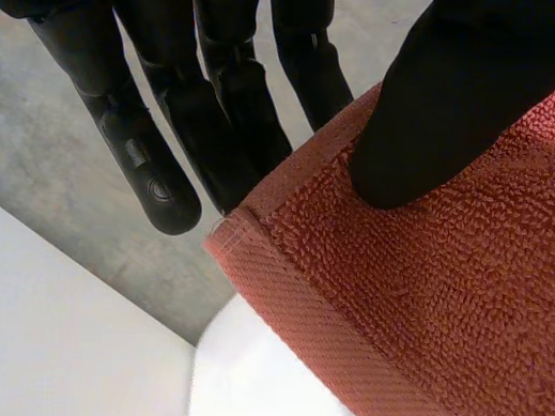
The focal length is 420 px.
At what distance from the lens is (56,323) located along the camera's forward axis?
410 mm

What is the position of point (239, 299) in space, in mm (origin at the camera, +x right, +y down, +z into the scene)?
(-50, 120, 542)

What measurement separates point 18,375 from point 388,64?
0.510m

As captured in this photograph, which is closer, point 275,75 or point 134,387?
point 134,387

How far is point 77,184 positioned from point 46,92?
4.33 inches

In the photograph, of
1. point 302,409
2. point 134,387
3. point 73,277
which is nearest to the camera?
point 302,409

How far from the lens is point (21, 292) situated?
1.358 feet

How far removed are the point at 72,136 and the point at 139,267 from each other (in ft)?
0.593

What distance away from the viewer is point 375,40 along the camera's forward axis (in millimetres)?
524

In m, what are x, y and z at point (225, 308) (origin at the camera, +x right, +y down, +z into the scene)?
(-0.070, 0.136, 0.561)

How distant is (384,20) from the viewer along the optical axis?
1.706 ft

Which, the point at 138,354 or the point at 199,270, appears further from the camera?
the point at 199,270

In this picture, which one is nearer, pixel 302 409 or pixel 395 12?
pixel 302 409

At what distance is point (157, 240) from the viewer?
1.782ft

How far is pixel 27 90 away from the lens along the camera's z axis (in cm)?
48.9

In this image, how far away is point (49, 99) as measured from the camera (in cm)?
49.4

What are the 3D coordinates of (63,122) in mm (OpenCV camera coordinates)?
(-252, -100, 500)

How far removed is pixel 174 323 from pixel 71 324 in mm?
165

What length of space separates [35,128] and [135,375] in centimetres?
30.8

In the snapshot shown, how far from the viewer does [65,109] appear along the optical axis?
1.633 ft

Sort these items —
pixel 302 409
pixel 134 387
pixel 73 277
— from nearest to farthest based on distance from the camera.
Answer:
pixel 302 409, pixel 134 387, pixel 73 277

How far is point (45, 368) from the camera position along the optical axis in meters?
0.356

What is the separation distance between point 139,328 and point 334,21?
17.26 inches
